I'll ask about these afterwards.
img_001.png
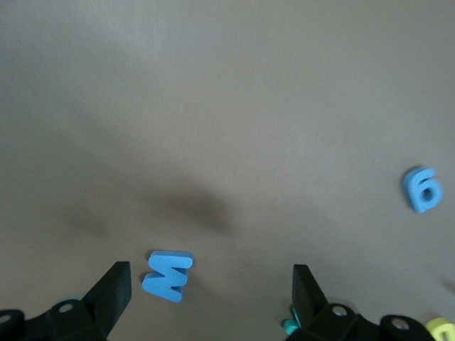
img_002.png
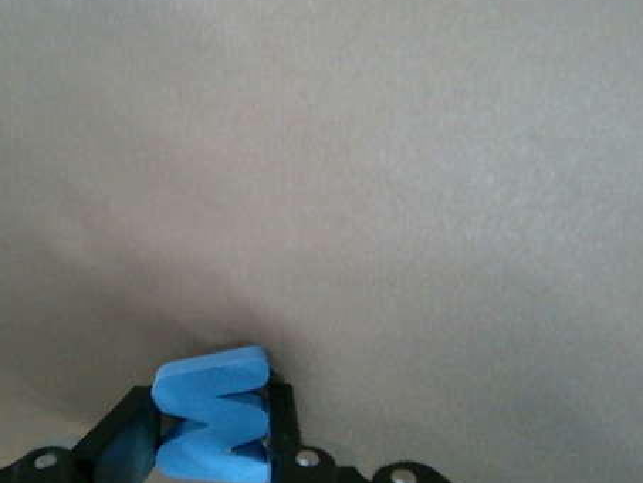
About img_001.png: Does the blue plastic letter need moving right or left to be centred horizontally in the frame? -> Left.
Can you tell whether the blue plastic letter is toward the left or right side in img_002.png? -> Left.
